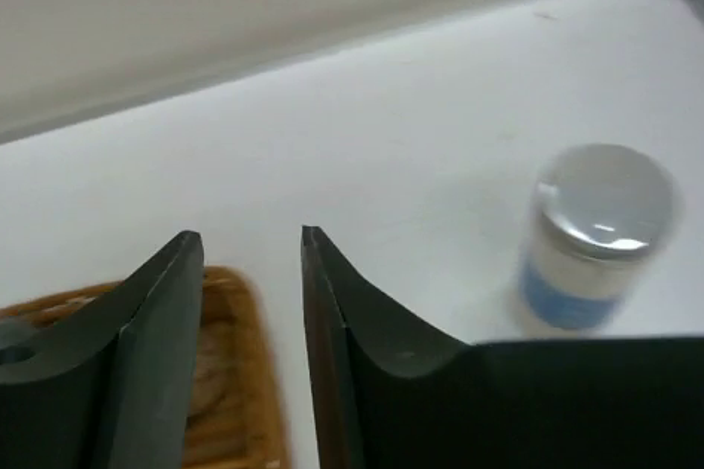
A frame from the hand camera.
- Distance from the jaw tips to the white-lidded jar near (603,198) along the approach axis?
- About 3.2 in, forward only.
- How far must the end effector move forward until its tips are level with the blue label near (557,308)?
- I'd say 2.6 in.
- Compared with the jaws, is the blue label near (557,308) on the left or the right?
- Should be right.
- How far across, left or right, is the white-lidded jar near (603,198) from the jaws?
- Looks like 6.4 in right.
